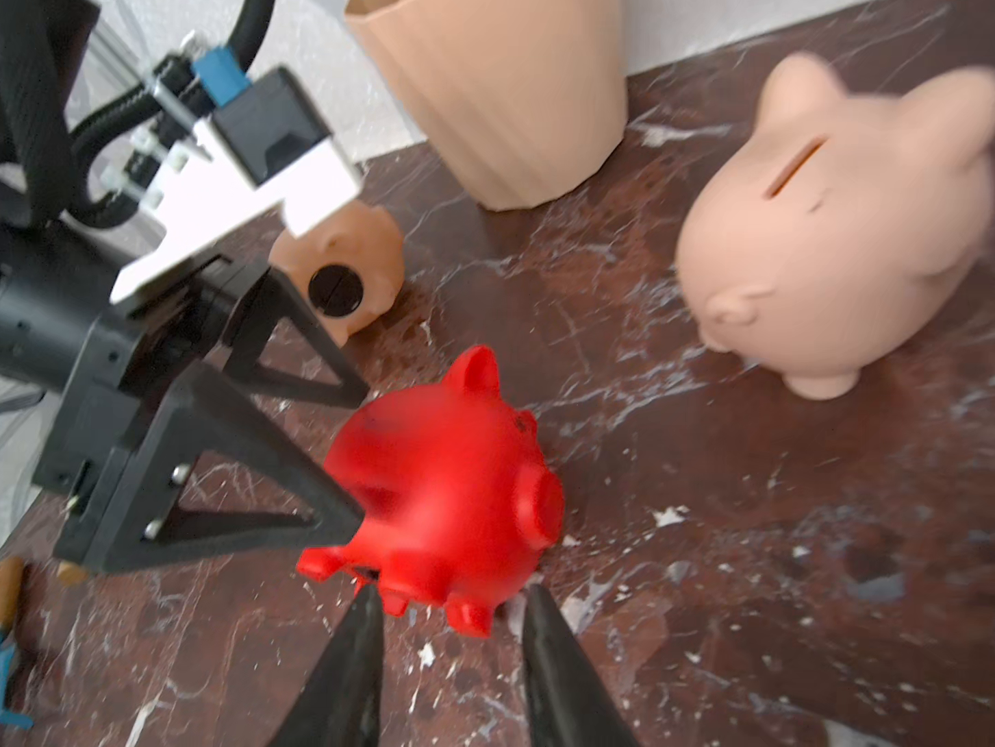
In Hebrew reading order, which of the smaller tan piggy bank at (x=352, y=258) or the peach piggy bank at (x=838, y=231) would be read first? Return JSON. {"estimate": "the peach piggy bank"}
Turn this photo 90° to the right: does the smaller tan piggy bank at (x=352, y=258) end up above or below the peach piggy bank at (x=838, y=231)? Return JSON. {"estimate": "above"}
